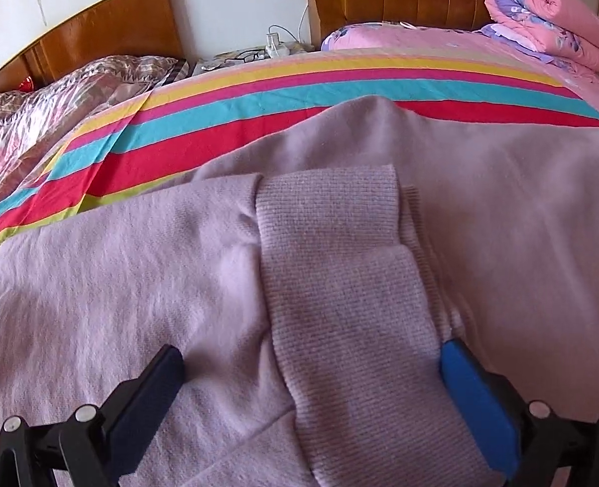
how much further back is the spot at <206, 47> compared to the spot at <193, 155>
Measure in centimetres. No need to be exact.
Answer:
Something like 99 cm.
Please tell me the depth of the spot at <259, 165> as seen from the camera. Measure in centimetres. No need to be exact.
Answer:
It's roughly 18 cm from the lens.
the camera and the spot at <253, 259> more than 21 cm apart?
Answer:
No
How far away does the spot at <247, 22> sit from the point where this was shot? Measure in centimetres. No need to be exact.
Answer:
It's about 117 cm away.
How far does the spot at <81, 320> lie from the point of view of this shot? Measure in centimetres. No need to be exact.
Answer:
The camera is 13 cm from the spot at <81, 320>.
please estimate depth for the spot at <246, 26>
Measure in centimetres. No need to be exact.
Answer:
It's roughly 119 cm from the lens.
